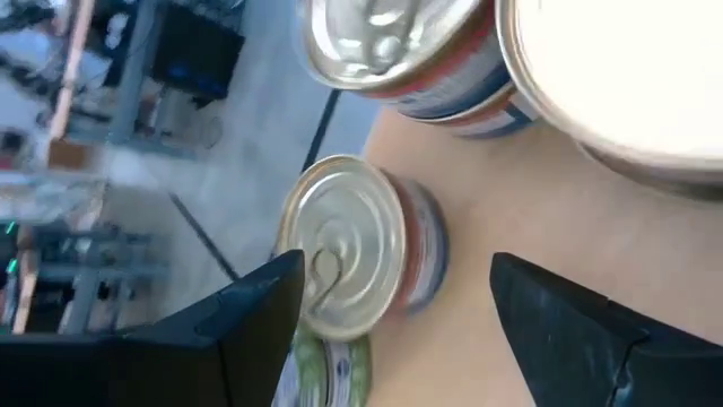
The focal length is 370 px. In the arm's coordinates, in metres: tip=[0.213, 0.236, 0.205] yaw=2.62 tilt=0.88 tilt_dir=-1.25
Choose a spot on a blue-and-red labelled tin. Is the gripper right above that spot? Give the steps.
Blue-and-red labelled tin: pixel (465, 75)
Where the gripper would land: (496, 272)
Error right in the image ≈ 0.021 m, ignoring height (the point only appears left of the landing spot because of the viewpoint)
Error up in the image ≈ 0.059 m
Image right, in the arm's axes = (cos(yaw), sin(yaw)) = (cos(2.62), sin(2.62)) = (-0.867, 0.498)
Image up, in the arm's axes = (-sin(yaw), cos(yaw)) = (-0.498, -0.867)
Move = error right · image right + error up · image up = 0.021 · (-0.867, 0.498) + 0.059 · (-0.498, -0.867) = (-0.048, -0.041) m
Goal = tip + move = (0.213, 0.236) + (-0.048, -0.041) = (0.165, 0.195) m
Length of the move = √((-0.048)² + (-0.041)²) = 0.063 m
Lined up (within 0.02 m)? 0.063 ≥ 0.02, so no
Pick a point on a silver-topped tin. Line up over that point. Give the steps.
Silver-topped tin: pixel (342, 221)
Where the gripper would land: (496, 272)
Error right in the image ≈ -0.053 m
Error up in the image ≈ 0.024 m
Image right, in the arm's axes = (cos(yaw), sin(yaw)) = (cos(2.62), sin(2.62)) = (-0.867, 0.498)
Image up, in the arm's axes = (-sin(yaw), cos(yaw)) = (-0.498, -0.867)
Move = error right · image right + error up · image up = -0.053 · (-0.867, 0.498) + 0.024 · (-0.498, -0.867) = (0.034, -0.047) m
Goal = tip + move = (0.213, 0.236) + (0.034, -0.047) = (0.247, 0.189) m
Length of the move = √(0.034² + (-0.047)²) = 0.058 m
Lined up to begin with (within 0.02 m)? 0.058 ≥ 0.02, so no
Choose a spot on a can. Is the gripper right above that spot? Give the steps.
Can: pixel (347, 355)
Where the gripper would land: (496, 272)
Error right in the image ≈ -0.072 m
Error up in the image ≈ -0.041 m
Image right, in the arm's axes = (cos(yaw), sin(yaw)) = (cos(2.62), sin(2.62)) = (-0.867, 0.498)
Image up, in the arm's axes = (-sin(yaw), cos(yaw)) = (-0.498, -0.867)
Move = error right · image right + error up · image up = -0.072 · (-0.867, 0.498) + (-0.041) · (-0.498, -0.867) = (0.083, 0.000) m
Goal = tip + move = (0.213, 0.236) + (0.083, 0.000) = (0.296, 0.236) m
Length of the move = √(0.083² + 0.000²) = 0.083 m
Lined up (within 0.02 m)? 0.083 ≥ 0.02, so no
